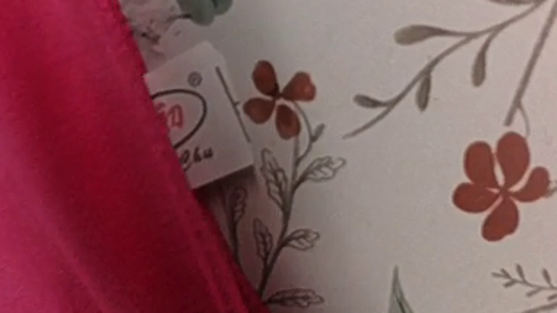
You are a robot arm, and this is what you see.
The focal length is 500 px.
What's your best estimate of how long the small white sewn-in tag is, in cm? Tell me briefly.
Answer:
Physically, the small white sewn-in tag is about 2.5 cm in length.
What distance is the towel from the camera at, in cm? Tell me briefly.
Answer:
Along the camera's viewing axis, the towel is 11.1 cm out.
